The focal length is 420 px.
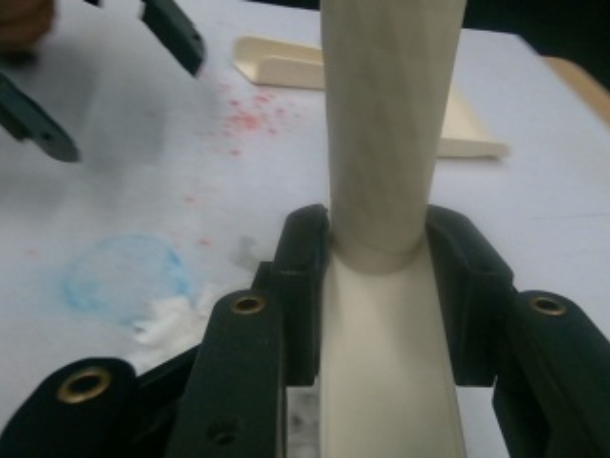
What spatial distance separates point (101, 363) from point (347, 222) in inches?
2.10

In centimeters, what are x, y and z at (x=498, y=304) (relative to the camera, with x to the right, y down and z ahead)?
(3.7, 1.4, 7.6)

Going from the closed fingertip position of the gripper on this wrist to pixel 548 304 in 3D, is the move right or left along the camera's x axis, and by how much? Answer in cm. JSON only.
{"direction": "right", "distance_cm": 2.5}

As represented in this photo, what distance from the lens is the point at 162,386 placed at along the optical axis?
0.070m

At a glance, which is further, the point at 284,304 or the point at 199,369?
the point at 284,304

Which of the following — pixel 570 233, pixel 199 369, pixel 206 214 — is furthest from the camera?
pixel 570 233

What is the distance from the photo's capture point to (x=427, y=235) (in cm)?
10.0

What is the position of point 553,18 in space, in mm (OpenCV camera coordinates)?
(626, -531, 985)

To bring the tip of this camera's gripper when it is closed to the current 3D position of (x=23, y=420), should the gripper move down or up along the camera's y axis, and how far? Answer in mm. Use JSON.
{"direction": "down", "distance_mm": 16}

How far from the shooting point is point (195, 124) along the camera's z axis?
25.7 cm

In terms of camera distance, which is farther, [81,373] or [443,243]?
[443,243]

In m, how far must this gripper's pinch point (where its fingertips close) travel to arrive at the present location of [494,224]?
0.165

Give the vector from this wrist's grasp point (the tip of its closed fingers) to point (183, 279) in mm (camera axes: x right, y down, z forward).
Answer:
(-71, 14, 76)

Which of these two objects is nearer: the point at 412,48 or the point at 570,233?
the point at 412,48

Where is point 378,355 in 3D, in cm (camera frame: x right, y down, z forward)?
(1.4, 2.4, 7.9)

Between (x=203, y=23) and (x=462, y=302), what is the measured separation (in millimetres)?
336

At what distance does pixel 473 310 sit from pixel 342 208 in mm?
35

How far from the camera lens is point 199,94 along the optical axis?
0.912 ft

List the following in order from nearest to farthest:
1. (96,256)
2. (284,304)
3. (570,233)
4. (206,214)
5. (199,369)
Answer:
1. (199,369)
2. (284,304)
3. (96,256)
4. (206,214)
5. (570,233)

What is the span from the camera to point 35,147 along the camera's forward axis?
225 millimetres

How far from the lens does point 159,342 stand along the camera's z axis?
6.45 inches

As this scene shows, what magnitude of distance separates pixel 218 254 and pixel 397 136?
13.9 cm

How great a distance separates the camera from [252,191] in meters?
0.229

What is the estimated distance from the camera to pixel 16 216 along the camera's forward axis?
196 mm

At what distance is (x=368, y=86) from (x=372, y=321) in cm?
4.6

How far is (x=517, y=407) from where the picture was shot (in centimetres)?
6.8
